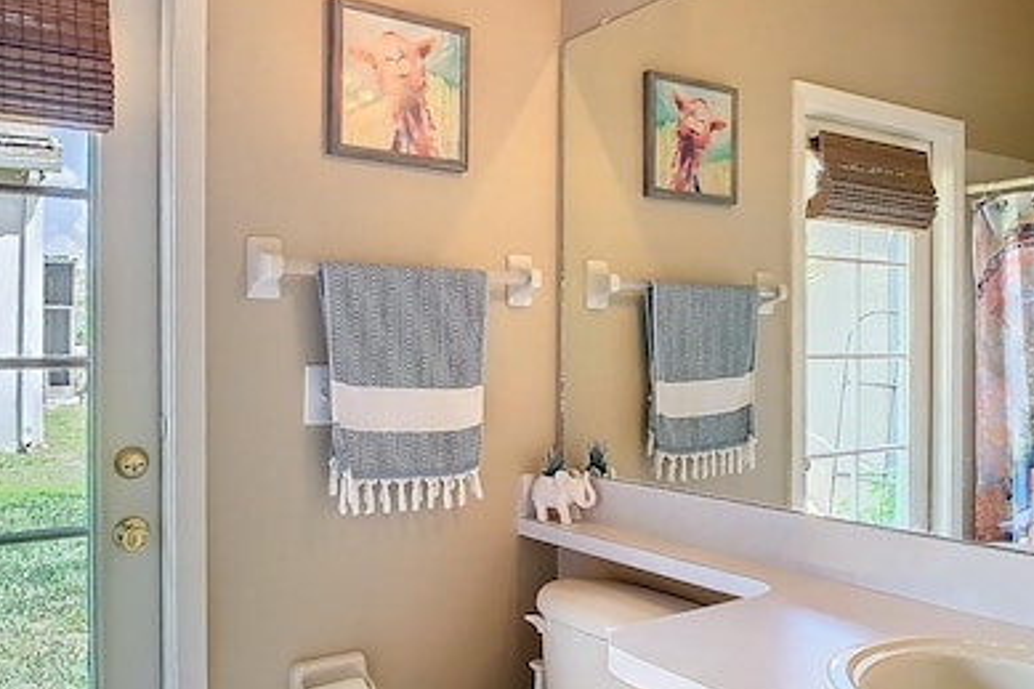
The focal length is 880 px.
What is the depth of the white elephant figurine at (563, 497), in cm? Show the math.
Edge pixels: (529, 497), (598, 497)
Actual span: about 16.3 cm
Span in pixels = 598 - 529 = 69 px
Depth = focal length * actual span / span in pixels = 880 * 16.3 / 69 = 207.9 cm
